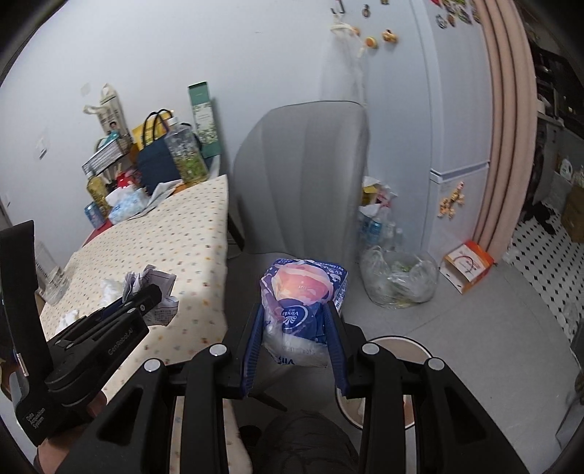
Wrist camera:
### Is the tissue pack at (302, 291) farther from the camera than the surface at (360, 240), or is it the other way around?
the surface at (360, 240)

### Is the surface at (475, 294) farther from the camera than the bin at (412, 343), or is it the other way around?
the surface at (475, 294)

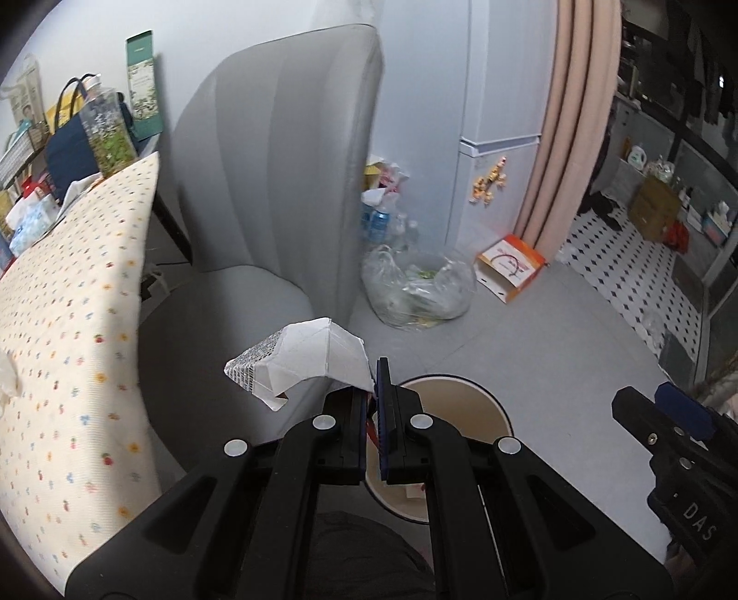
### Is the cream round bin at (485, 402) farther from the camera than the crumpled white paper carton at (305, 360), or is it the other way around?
the cream round bin

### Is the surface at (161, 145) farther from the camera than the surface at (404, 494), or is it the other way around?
the surface at (161, 145)

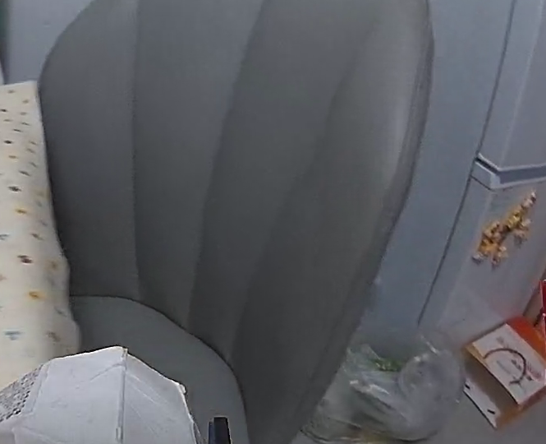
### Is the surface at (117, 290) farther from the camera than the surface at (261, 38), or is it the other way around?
the surface at (117, 290)

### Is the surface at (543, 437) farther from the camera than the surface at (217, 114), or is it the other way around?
the surface at (543, 437)

